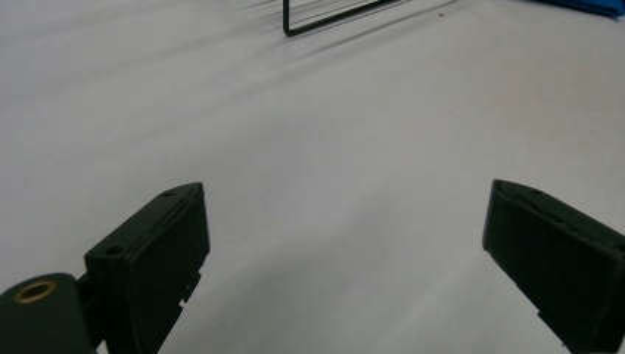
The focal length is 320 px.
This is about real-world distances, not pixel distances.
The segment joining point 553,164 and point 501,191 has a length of 5.3 inches.
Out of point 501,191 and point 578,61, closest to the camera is point 501,191.
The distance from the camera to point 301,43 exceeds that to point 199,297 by 4.2 inches.
